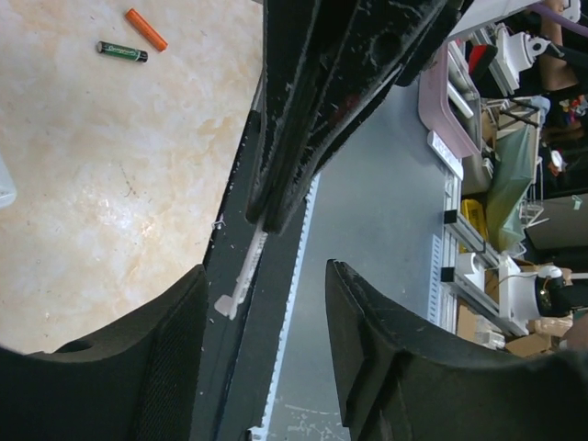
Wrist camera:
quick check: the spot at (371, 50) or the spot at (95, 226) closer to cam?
the spot at (371, 50)
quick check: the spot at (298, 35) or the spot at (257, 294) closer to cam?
the spot at (298, 35)
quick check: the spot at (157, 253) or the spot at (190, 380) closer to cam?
the spot at (190, 380)
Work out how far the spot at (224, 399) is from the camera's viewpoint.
about 37.3 centimetres
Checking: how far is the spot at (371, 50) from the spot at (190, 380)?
about 10.6 centimetres
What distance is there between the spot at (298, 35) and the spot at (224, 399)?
about 34.8 centimetres
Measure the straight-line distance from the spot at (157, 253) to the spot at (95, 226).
about 5.9 centimetres
